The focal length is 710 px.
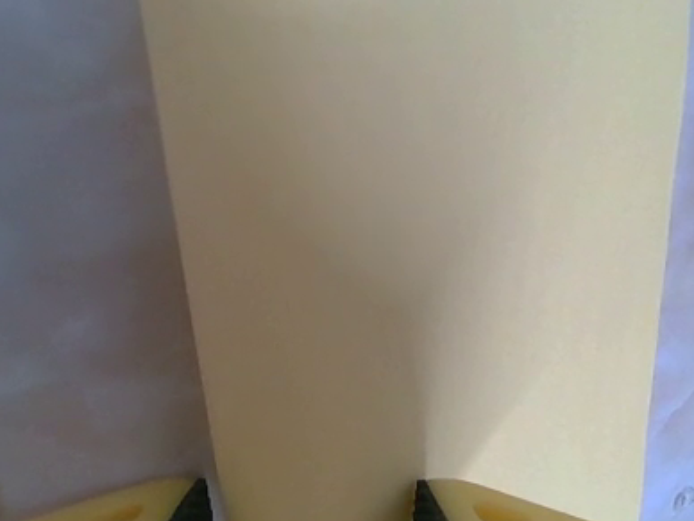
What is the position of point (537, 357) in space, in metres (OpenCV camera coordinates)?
(0.031, 0.016, 0.118)

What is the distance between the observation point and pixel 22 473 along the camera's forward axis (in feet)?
0.257

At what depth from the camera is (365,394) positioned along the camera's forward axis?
0.327 feet

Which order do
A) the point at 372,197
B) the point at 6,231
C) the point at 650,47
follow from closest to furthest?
1. the point at 6,231
2. the point at 372,197
3. the point at 650,47

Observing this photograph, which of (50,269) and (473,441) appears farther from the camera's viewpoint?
(473,441)

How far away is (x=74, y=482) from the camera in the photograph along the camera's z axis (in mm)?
82

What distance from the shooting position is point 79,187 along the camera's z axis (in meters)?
0.073

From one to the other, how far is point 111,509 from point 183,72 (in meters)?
0.049

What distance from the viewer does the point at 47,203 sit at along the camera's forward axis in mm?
71

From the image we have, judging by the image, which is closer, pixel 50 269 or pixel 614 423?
pixel 50 269

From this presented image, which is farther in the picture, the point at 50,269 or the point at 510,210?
the point at 510,210

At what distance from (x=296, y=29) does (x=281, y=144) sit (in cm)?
1.3

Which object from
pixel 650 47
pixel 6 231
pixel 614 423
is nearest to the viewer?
pixel 6 231

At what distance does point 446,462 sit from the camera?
4.46 inches

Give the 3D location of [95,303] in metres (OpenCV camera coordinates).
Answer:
(-0.028, 0.005, 0.077)

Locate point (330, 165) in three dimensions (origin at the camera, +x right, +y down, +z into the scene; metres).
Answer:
(-0.002, -0.012, 0.086)

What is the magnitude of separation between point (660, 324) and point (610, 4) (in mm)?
63

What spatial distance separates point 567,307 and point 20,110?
8.9 cm

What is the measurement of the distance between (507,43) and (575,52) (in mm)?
14

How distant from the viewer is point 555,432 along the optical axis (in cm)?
12.7

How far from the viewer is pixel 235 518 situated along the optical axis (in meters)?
0.095

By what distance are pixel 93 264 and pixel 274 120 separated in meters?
0.026

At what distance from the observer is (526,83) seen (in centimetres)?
10.0
